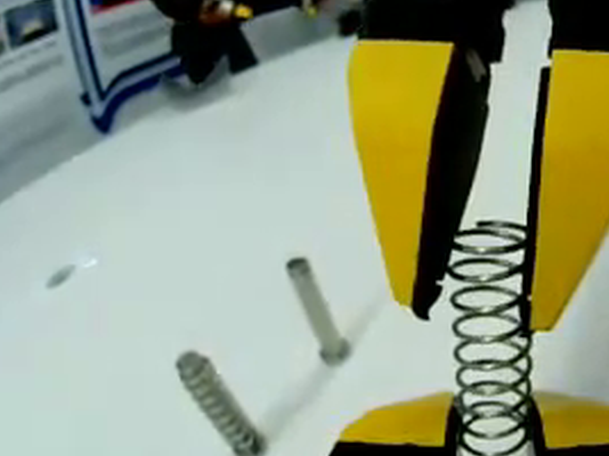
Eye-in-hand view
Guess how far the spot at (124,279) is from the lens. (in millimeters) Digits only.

399

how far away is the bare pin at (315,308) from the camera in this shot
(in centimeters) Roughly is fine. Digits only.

23

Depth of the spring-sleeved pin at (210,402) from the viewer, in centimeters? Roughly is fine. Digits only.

18

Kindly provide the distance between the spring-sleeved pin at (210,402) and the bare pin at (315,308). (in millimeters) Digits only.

70

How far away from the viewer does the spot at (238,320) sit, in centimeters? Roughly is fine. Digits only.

30

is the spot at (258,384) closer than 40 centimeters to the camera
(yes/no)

yes

